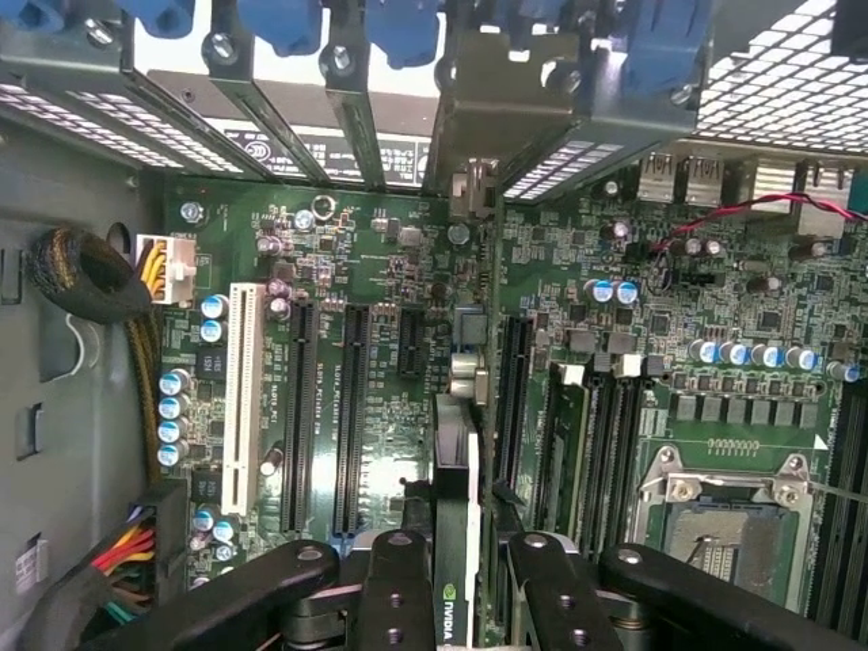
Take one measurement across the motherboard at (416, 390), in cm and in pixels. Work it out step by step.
True span ~ 27.1 cm
Endpoints: (162, 380), (838, 409)
Span in the image = sqrt((838 - 162)**2 + (409 - 380)**2) = 677 px
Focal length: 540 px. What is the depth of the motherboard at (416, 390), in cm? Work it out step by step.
Distance = focal length * true span / span in the image = 540 * 27.1 / 677 = 21.6 cm
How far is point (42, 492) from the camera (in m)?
0.153
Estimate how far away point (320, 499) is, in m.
0.210
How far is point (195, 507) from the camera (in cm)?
20.5
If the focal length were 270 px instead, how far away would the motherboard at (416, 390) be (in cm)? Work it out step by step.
Distance = focal length * true span / span in the image = 270 * 27.1 / 677 = 10.8 cm
